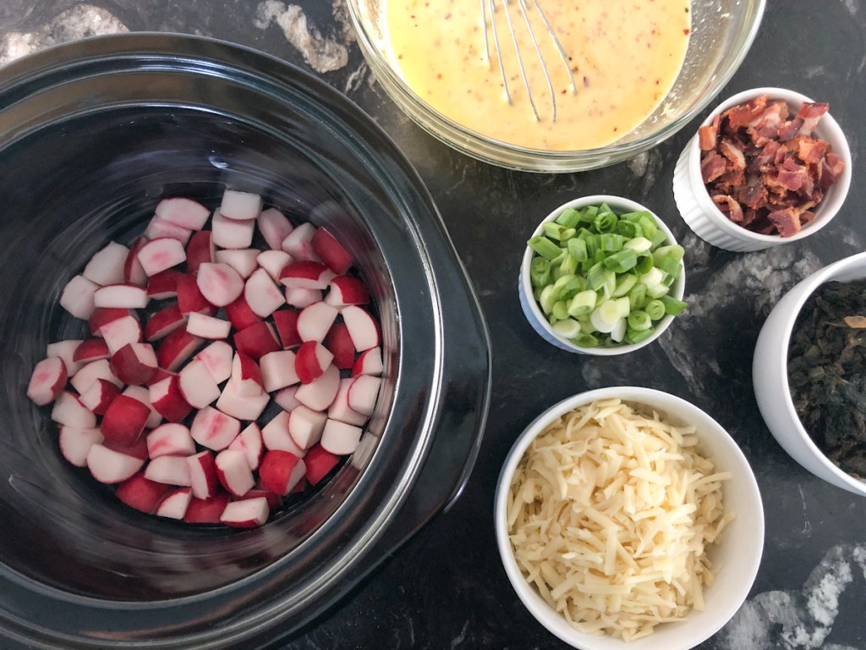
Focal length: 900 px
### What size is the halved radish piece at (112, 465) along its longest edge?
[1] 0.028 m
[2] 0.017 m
1

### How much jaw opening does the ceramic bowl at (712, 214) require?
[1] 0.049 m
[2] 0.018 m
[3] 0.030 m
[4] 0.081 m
4

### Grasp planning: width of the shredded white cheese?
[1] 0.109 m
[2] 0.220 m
1

